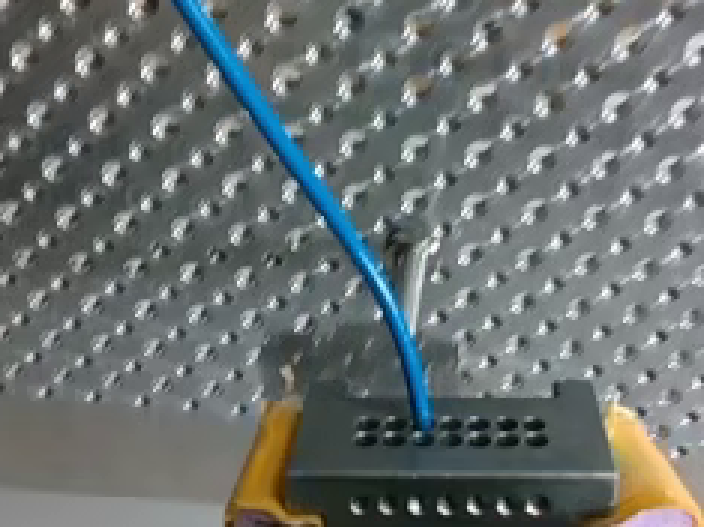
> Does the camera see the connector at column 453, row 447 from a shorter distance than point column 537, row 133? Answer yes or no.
yes
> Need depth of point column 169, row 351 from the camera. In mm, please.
~364 millimetres
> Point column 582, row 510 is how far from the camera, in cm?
~10.7 centimetres
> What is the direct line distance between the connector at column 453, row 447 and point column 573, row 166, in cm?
~19.1 centimetres
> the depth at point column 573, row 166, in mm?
~285 millimetres
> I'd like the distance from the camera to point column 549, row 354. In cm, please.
~33.5 centimetres
